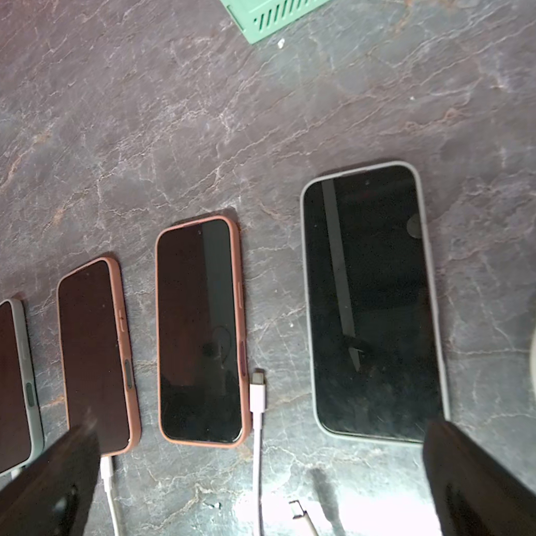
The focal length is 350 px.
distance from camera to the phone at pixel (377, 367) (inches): 7.9
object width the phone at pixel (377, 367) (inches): 2.9
